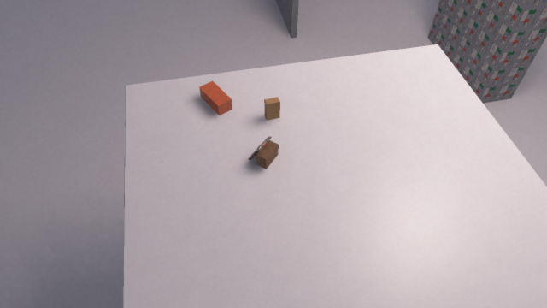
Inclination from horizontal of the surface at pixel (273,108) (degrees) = 89
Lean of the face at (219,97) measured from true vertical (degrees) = 89
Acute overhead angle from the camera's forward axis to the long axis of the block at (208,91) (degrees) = 38
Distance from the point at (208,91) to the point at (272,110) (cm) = 21
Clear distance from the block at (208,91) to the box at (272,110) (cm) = 10
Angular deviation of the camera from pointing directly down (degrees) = 40
